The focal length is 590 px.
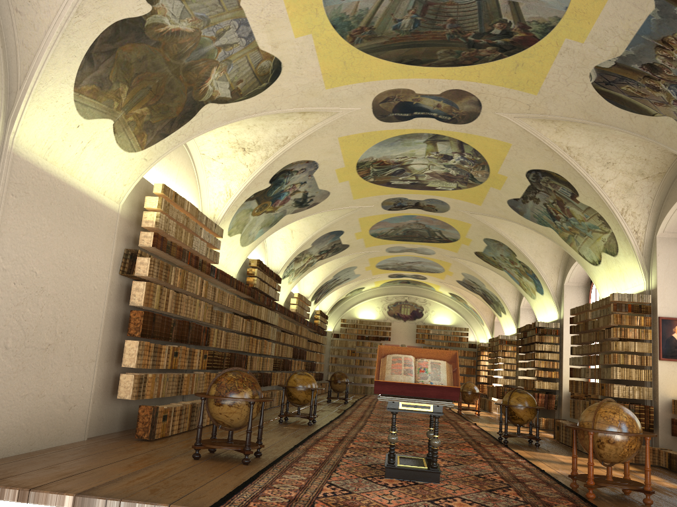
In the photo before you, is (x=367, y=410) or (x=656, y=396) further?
(x=367, y=410)

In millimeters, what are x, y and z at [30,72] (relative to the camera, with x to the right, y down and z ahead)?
(-3981, -2499, 7583)

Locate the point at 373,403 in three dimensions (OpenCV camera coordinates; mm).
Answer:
(1652, 6601, 27901)

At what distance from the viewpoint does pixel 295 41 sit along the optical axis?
33.5 ft

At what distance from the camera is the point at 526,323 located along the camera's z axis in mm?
29180

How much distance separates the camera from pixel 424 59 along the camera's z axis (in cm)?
1121

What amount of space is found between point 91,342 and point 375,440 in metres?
6.48

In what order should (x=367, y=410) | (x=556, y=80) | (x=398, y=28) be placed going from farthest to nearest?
(x=367, y=410), (x=556, y=80), (x=398, y=28)

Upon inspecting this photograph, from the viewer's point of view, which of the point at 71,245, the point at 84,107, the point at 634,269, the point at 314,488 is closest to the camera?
the point at 314,488

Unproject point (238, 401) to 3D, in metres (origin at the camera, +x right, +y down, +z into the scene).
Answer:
(-1.55, 2.11, 9.10)

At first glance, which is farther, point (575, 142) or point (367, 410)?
point (367, 410)

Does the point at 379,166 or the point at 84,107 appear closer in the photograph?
the point at 84,107

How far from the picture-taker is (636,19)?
28.1 feet

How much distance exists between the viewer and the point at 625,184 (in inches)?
536

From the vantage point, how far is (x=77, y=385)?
31.7 ft

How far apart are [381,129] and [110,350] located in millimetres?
8062

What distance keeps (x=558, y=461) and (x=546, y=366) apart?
9.34 meters

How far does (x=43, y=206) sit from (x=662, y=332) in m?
13.0

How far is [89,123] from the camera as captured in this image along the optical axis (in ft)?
29.5

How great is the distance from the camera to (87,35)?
7.82 m

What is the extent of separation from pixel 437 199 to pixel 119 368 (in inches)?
482

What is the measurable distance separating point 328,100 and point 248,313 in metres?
7.87

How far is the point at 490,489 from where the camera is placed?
8394 mm
